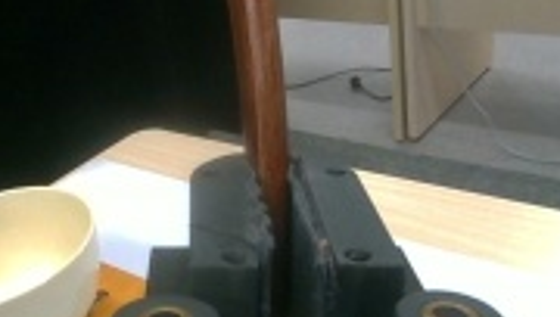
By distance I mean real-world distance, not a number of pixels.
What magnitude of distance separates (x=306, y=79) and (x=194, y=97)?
96.0 cm

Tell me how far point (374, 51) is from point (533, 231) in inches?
84.70

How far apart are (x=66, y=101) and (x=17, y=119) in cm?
11.6

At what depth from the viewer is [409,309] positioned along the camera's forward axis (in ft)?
0.236

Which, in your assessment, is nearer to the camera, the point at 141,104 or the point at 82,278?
the point at 82,278

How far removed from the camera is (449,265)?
1.348 feet

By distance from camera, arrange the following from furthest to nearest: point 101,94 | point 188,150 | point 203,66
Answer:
point 203,66, point 101,94, point 188,150

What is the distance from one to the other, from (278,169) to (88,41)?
4.069ft

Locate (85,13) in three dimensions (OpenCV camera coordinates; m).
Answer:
(-0.366, -0.272, 1.241)

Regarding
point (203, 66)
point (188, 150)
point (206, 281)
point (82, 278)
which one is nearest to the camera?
point (206, 281)

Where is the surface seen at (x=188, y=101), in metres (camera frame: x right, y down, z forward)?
(-0.207, -0.127, 1.492)

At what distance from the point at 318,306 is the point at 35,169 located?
3.875ft

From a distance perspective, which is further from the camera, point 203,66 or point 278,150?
point 203,66

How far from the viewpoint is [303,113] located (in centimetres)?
219.1

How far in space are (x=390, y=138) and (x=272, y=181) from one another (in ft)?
6.246

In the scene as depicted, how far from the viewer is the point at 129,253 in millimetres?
461

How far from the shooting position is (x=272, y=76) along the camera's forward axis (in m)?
0.083

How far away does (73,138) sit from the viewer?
1.240 metres

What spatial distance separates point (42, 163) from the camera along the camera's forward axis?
1184 mm

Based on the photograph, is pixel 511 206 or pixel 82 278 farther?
pixel 511 206

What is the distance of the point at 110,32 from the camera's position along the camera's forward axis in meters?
1.296

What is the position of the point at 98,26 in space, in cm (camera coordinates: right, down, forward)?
(-35.0, -25.3, 126.7)

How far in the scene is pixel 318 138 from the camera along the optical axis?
6.621ft
